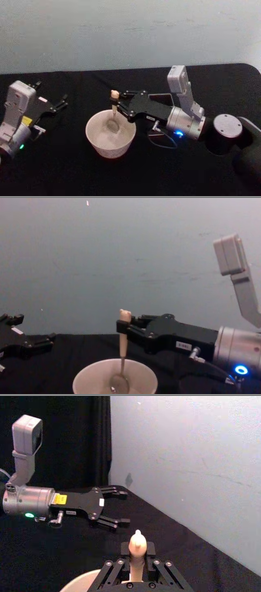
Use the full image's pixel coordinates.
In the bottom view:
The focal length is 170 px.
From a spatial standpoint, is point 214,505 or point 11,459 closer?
point 214,505

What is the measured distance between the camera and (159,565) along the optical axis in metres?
0.13

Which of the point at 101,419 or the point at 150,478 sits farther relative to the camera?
the point at 101,419

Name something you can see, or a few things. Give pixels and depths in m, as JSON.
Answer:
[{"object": "spoon", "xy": [137, 541], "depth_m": 0.142}]

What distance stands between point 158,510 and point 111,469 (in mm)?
448

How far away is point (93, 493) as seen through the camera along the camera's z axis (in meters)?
0.35

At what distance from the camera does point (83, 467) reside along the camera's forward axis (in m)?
0.96

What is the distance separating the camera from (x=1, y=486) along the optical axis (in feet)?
0.96

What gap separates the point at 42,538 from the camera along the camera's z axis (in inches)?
16.86

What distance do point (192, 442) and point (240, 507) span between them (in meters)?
0.21

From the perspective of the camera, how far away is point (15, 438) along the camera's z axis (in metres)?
0.22

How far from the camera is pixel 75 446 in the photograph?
2.953 feet

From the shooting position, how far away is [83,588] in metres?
0.24

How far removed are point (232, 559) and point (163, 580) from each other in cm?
36.4

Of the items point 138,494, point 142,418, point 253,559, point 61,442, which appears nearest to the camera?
point 253,559

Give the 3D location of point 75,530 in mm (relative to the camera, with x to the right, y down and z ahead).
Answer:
(-153, 102, 472)

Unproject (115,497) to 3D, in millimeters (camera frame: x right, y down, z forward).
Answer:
(-33, 7, 377)

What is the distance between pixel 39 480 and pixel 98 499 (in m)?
0.67
